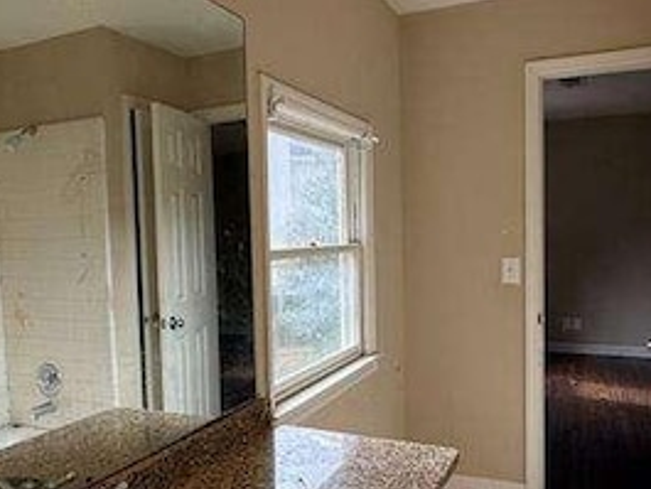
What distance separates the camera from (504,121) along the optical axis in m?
3.11

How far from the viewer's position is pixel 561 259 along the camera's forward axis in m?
6.58

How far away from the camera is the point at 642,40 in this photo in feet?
9.55

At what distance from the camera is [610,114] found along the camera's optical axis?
246 inches

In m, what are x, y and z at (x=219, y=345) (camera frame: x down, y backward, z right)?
(0.28, -1.74, -0.30)

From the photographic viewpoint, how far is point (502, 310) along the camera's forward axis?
3144 millimetres

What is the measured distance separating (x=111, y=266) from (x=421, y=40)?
2.38 meters

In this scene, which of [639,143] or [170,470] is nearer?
[170,470]

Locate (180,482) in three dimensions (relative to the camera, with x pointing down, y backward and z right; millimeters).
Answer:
(543, -1412, -334)

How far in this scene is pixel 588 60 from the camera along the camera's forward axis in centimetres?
297

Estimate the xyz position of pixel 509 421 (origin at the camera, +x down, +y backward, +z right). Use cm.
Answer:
(87, -316, 88)

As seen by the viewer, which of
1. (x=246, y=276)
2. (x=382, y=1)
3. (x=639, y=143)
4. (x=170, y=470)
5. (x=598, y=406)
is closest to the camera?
(x=170, y=470)

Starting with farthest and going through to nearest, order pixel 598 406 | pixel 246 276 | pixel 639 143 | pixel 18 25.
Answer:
pixel 639 143, pixel 598 406, pixel 246 276, pixel 18 25

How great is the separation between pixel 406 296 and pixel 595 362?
12.1 feet

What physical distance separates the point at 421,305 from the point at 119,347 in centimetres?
217

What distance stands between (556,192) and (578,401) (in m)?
2.36

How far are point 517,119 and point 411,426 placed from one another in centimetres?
162

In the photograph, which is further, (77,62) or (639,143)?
(639,143)

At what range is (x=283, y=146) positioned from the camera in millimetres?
2157

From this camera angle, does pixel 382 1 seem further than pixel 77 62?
Yes

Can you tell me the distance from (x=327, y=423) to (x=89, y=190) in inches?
54.7

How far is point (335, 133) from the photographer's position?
8.28 ft

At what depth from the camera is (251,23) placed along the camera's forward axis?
186cm
